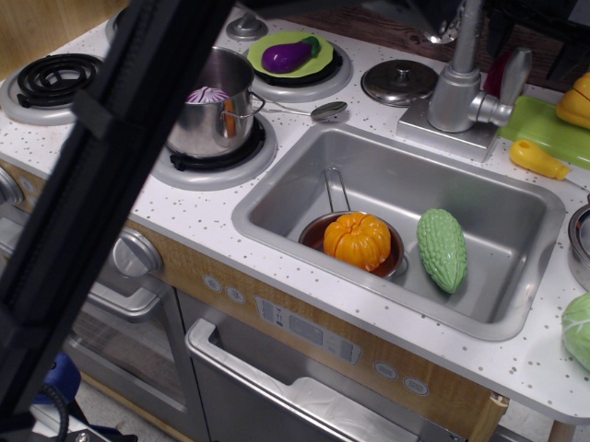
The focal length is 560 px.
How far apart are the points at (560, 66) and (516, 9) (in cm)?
6.0
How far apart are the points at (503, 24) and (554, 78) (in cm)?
6.8
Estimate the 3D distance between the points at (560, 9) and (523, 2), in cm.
2.9
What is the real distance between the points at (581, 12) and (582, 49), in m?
0.028
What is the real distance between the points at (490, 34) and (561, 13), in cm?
6.2
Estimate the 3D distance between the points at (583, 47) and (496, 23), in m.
0.070
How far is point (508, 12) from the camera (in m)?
0.460
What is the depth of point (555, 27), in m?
0.451
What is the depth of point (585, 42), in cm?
44.0
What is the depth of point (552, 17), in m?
0.434
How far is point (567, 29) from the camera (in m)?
0.450
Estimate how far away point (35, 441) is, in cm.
26.0
